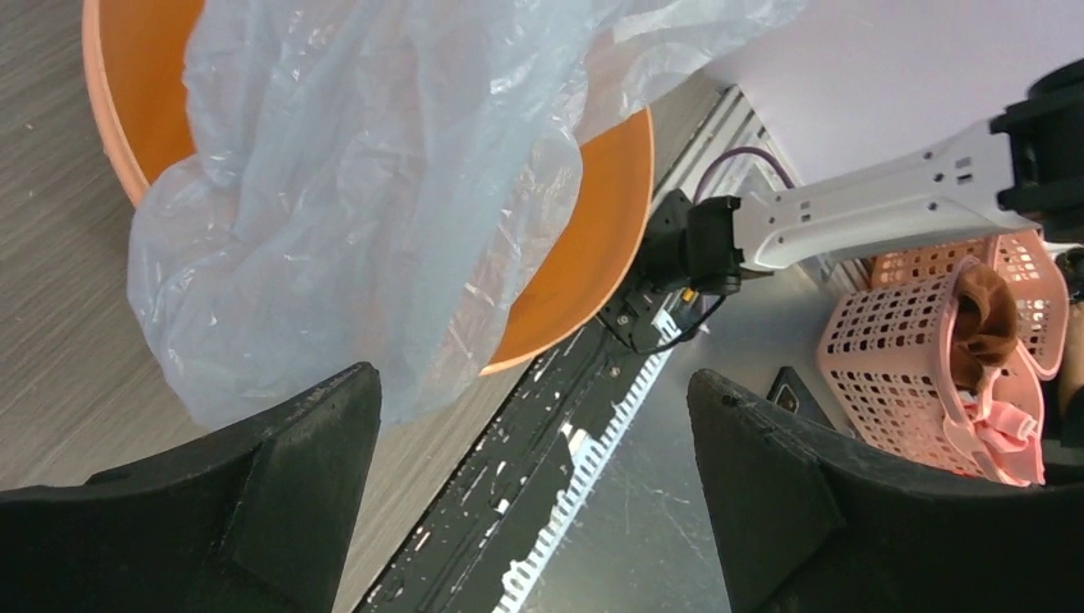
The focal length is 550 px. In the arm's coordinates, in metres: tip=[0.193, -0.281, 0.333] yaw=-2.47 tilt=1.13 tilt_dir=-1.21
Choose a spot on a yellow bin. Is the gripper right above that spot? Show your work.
Yellow bin: pixel (137, 31)
Spot straight below the gripper: (309, 395)
Offset right in the image ≈ -0.105 m
Offset up in the image ≈ 0.125 m
Image right, in the arm's axes = (cos(yaw), sin(yaw)) = (cos(-2.47), sin(-2.47)) = (-0.783, -0.622)
Image up, in the arm's axes = (-sin(yaw), cos(yaw)) = (0.622, -0.783)
Move = offset right · image right + offset up · image up = -0.105 · (-0.783, -0.622) + 0.125 · (0.622, -0.783) = (0.160, -0.033) m
Goal = tip + move = (0.193, -0.281) + (0.160, -0.033) = (0.353, -0.314) m
Distance to move = √(0.160² + (-0.033)²) = 0.163 m
Lined up (within 0.02 m)? 0.163 ≥ 0.02, so no
